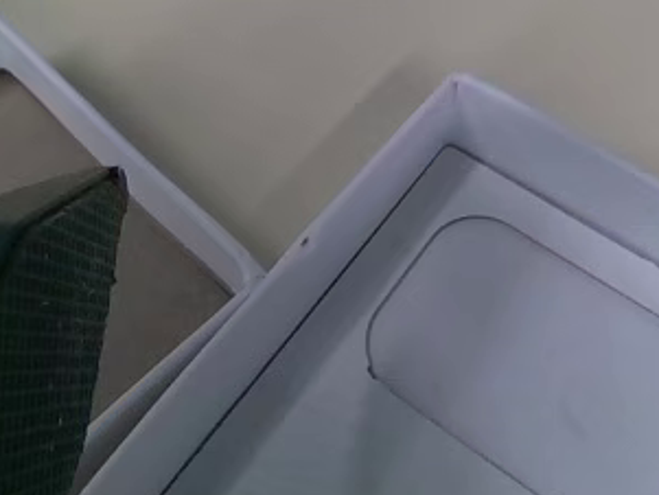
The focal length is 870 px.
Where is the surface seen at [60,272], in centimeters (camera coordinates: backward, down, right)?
(-8.3, 0.2, -2.5)

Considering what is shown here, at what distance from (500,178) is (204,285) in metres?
0.07

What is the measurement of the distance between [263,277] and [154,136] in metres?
0.06

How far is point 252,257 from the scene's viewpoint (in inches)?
6.64

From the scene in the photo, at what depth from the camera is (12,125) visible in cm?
19.5

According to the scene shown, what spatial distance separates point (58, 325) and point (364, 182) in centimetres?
9.6

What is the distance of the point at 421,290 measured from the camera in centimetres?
18.1

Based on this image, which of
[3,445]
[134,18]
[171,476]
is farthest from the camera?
[134,18]

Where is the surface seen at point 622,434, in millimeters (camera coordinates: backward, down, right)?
(-166, 35, 55)

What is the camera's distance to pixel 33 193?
9.2 cm

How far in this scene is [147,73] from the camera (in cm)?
20.9

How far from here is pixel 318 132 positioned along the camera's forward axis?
203mm

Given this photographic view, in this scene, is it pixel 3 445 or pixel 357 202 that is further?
pixel 357 202

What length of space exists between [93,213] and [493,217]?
112 mm

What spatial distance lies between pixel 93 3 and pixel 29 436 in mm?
168

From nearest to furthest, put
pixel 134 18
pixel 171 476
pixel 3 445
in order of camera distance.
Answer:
pixel 3 445 < pixel 171 476 < pixel 134 18

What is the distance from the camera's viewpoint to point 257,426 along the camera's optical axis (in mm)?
167

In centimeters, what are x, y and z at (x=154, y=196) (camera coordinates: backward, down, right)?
(-17.8, -1.1, -3.6)

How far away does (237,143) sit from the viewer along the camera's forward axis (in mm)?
201

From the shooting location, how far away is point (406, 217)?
18.8cm

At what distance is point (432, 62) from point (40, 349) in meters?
0.15

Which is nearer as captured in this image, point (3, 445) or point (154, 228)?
point (3, 445)
